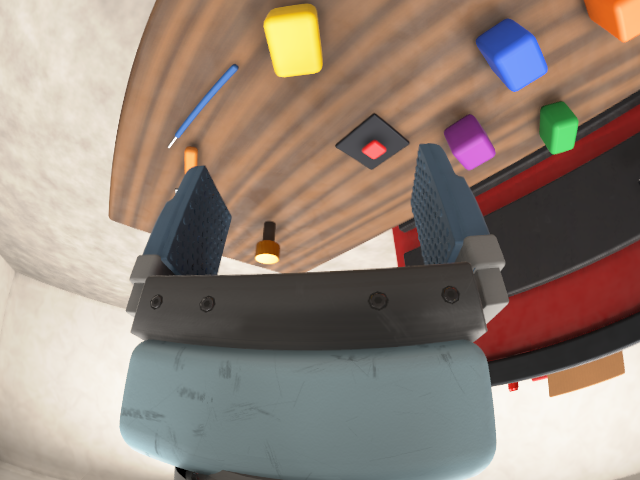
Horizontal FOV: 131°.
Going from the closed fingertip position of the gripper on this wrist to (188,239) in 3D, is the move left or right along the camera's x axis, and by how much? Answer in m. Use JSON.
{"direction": "left", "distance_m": 0.049}

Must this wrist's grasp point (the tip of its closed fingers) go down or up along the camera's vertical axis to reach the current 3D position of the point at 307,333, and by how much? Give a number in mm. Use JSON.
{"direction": "down", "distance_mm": 48}

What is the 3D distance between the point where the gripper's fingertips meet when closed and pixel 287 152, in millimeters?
243

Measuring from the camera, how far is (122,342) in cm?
469.5

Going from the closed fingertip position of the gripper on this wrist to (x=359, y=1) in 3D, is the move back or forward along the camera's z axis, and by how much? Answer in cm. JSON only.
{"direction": "forward", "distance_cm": 5.2}

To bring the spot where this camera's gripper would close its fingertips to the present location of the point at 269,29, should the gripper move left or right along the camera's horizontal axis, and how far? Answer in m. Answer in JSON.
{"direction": "left", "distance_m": 0.036}

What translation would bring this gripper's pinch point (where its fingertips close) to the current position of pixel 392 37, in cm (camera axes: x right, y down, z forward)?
(7.2, -16.5, 8.3)

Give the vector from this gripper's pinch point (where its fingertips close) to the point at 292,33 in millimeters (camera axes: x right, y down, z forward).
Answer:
(-18, -134, 48)

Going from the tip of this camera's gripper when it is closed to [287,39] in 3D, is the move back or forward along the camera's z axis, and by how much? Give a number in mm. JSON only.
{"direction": "forward", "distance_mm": 52}

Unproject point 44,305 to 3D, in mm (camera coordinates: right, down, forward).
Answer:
(-5773, 1373, 3721)

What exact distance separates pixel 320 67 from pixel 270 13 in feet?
0.214

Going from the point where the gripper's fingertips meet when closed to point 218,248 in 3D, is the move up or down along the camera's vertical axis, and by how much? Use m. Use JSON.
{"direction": "down", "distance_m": 0.031}

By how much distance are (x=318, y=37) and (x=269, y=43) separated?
0.130 ft

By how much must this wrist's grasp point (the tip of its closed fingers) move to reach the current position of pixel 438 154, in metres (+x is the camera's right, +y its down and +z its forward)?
(0.050, -0.007, -0.027)

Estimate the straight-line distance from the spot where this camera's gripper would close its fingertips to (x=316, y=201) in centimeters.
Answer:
32.2

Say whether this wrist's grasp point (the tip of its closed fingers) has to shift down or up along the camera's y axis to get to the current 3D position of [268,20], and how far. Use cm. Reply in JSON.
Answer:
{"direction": "up", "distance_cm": 14.2}

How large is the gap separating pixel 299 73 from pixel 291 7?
6.1cm

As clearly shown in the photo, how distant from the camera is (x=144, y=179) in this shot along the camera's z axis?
37.7cm

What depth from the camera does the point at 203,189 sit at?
116mm

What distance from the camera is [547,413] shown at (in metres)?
2.509
